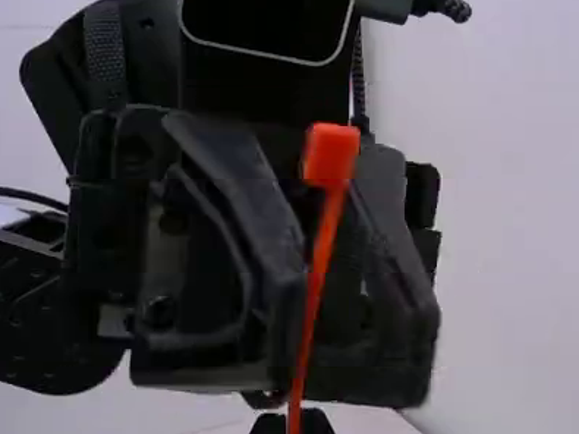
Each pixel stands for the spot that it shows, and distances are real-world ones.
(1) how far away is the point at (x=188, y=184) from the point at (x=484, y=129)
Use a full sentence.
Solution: The point at (x=188, y=184) lies at a distance from the point at (x=484, y=129) of about 647 millimetres.
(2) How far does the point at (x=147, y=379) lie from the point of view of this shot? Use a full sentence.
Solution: The point at (x=147, y=379) lies at roughly 122 millimetres from the camera.
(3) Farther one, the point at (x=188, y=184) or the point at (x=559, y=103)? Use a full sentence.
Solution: In this photo, of the point at (x=188, y=184) and the point at (x=559, y=103), the more distant one is the point at (x=559, y=103).
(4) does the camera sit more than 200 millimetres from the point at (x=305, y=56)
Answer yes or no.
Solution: No
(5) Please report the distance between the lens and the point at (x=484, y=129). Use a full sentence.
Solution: The range from the camera to the point at (x=484, y=129) is 705 millimetres.
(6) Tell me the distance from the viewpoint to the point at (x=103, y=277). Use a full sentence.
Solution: The camera's distance to the point at (x=103, y=277) comes out to 157 millimetres.
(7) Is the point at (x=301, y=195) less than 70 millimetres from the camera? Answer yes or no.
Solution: No
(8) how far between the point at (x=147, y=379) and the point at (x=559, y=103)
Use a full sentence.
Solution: Going straight from the point at (x=147, y=379) to the point at (x=559, y=103) covers 587 millimetres.
